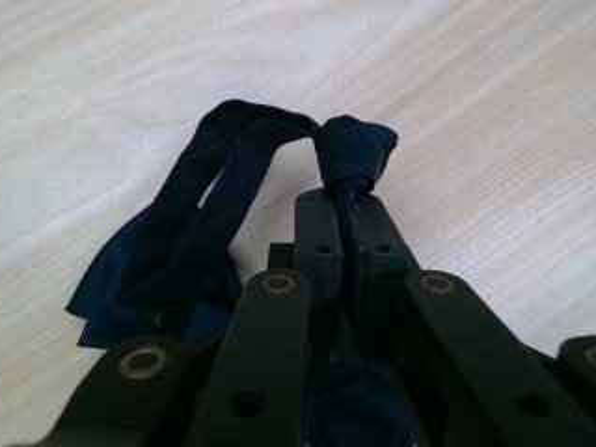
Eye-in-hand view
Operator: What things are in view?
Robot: gripper, dark blue cloth, wood-grain surface
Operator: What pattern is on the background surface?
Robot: pale wood grain
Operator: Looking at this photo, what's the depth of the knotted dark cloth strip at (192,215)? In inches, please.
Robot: From the lens, the knotted dark cloth strip at (192,215) is about 4.8 inches away.
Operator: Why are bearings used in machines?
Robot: They reduce friction between moving parts and support their loads.
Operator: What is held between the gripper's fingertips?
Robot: a knotted dark blue cloth
